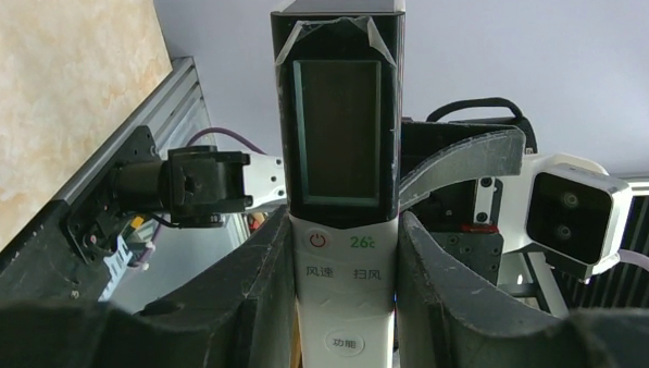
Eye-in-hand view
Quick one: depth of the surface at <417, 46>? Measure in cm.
Somewhere near 74.1cm.
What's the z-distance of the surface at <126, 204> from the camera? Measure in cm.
That's 53.2cm.
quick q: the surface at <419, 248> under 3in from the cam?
No.
